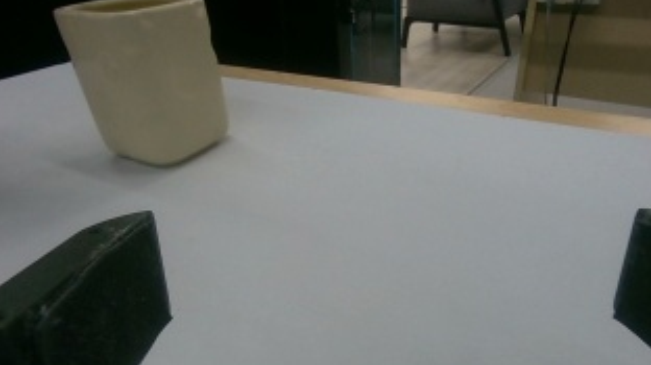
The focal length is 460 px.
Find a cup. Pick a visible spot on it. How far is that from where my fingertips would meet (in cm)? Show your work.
Where the fingertips would meet: pixel (394, 264), depth ≈ 11.2 cm
Cup: pixel (136, 36), depth ≈ 28.8 cm
Forward = object depth - fingertip depth = 28.8 - 11.2 = 17.6 cm
Right of the fingertips ≈ -15.0 cm
Down from the fingertips ≈ -13.5 cm
Total distance = √(forward² + right² + down²) = √(17.6² + (-15.0)² + (-13.5)²) = 26.8 cm
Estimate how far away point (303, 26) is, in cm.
148.4
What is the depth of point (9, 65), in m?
0.895
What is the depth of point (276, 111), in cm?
43.9
